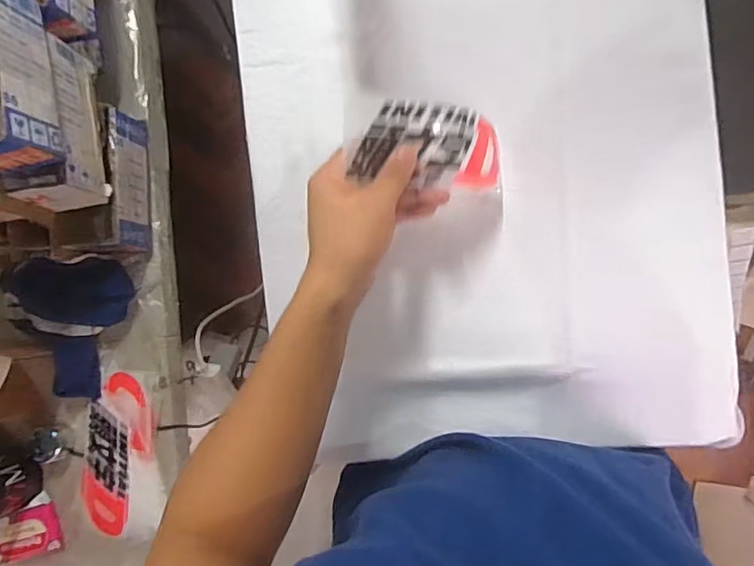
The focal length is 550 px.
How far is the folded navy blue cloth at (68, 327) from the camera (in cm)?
67.7
